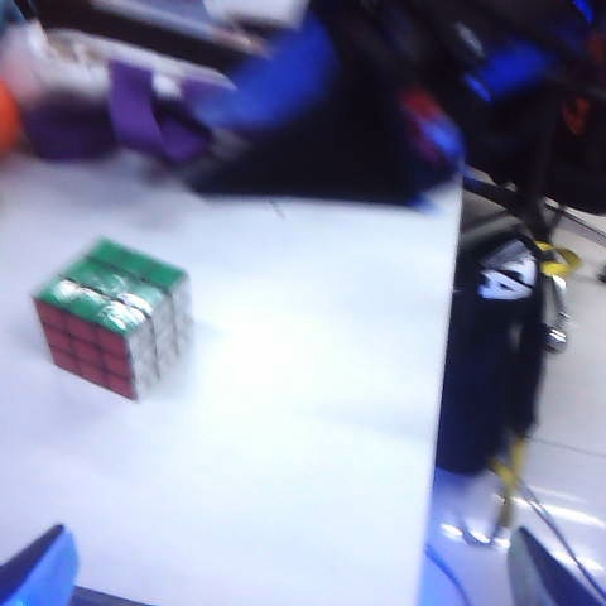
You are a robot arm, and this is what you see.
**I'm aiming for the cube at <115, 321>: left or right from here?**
left

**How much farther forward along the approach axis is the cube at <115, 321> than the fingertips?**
187 millimetres

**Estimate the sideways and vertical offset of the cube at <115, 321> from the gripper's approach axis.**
109 millimetres left; 70 millimetres down

